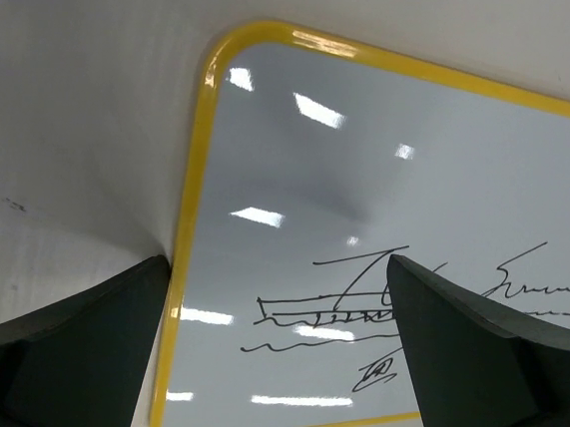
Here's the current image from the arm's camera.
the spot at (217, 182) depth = 5.5 inches
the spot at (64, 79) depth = 4.4 inches
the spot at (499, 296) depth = 8.8 inches
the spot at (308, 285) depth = 7.0 inches
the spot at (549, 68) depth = 6.3 inches
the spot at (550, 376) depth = 2.4 inches
